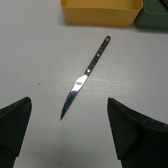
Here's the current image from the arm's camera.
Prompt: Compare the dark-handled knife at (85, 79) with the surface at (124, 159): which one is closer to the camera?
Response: Should be the surface at (124, 159).

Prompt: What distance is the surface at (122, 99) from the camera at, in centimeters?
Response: Its depth is about 32.6 cm.

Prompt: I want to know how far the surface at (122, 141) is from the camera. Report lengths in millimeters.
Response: About 104 mm from the camera.

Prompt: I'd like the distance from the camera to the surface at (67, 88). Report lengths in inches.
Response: The depth is 13.0 in.

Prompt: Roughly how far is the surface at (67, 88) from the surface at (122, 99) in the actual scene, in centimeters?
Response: It's about 13.1 cm.

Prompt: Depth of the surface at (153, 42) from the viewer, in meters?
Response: About 0.355 m.

